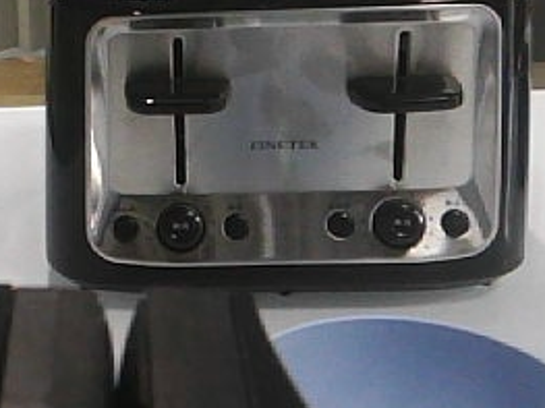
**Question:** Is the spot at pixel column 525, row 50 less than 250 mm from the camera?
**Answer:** No

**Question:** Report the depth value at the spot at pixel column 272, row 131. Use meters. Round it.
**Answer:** 0.54 m

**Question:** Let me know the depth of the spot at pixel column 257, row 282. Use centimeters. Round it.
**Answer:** 56 cm

